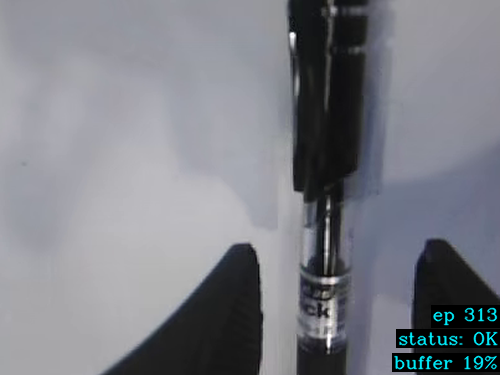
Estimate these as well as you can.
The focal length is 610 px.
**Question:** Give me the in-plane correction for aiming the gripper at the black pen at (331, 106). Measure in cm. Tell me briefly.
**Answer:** Just 0.0 cm left and 2.7 cm up.

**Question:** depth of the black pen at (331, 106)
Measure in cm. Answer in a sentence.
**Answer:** The camera is 12.3 cm from the black pen at (331, 106).

